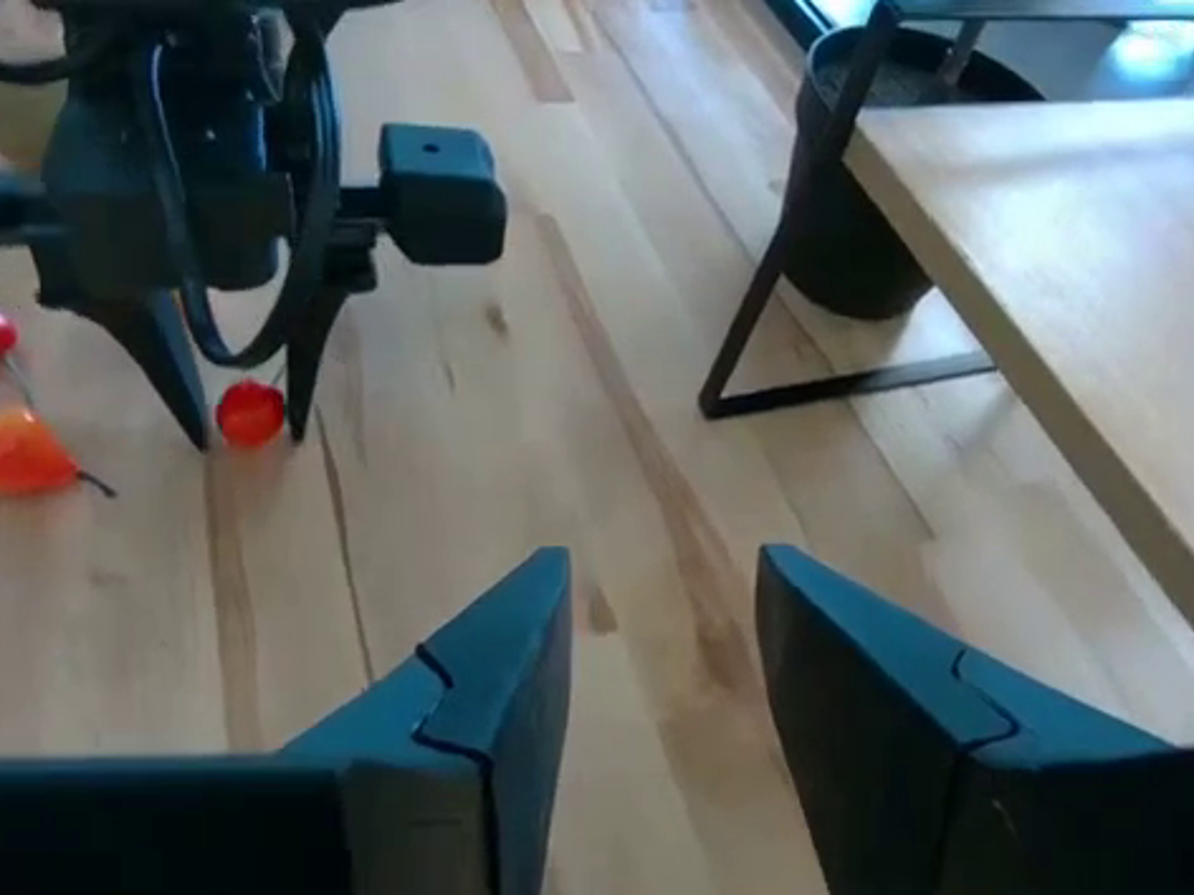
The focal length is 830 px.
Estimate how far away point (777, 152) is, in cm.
48.8
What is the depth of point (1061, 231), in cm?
22.7
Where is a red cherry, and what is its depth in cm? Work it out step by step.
Pixel: (249, 413)
Edge pixels: (216, 413), (284, 413)
Apparent size = 284 - 216 = 68 px
Real size ~ 2.4 cm
Distance = focal length * real size / apparent size = 830 * 2.4 / 68 = 29.3 cm
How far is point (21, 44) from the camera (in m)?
0.424
